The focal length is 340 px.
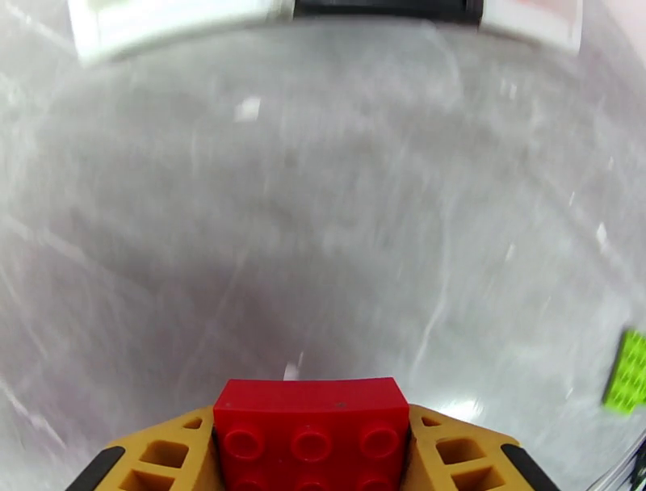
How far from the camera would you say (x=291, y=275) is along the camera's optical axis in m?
0.148

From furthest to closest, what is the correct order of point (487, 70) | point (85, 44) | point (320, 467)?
point (487, 70), point (85, 44), point (320, 467)

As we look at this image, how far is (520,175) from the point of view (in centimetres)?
16.8

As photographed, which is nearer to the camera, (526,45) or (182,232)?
(182,232)

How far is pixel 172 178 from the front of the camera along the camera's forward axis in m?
0.148

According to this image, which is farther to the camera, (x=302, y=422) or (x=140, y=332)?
(x=140, y=332)

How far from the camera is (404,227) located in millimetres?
156

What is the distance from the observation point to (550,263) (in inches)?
6.41

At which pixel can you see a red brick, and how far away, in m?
[311,421], 0.067 m

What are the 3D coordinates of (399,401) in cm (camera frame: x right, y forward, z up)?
(2.0, 7.1, -3.4)

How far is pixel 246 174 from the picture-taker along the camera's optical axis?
152 millimetres

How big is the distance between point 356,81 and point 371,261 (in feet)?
0.320

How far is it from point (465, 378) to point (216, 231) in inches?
5.48

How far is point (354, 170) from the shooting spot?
15.7 cm

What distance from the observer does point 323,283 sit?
14.8 centimetres

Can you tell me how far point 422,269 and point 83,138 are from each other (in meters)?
0.194

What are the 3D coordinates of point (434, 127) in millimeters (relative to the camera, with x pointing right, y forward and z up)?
(66, 166, 70)

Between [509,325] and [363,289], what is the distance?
8.6cm
